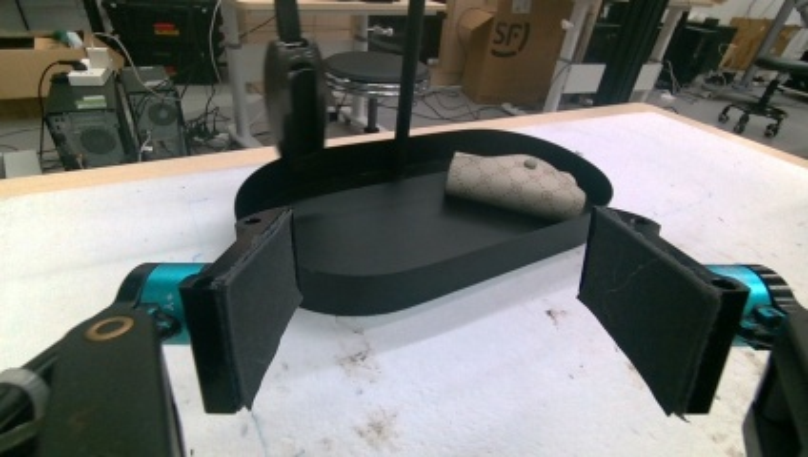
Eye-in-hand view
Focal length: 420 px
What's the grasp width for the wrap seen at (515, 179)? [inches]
Looks like 1.7 in.
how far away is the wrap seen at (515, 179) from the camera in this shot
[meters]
Maybe 0.320 m.
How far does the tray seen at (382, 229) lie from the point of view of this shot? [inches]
Close to 11.9 in.
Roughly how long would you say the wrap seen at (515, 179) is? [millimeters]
I make the wrap seen at (515, 179) about 107 mm.
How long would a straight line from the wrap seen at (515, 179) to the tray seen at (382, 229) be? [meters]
Estimated: 0.111 m.
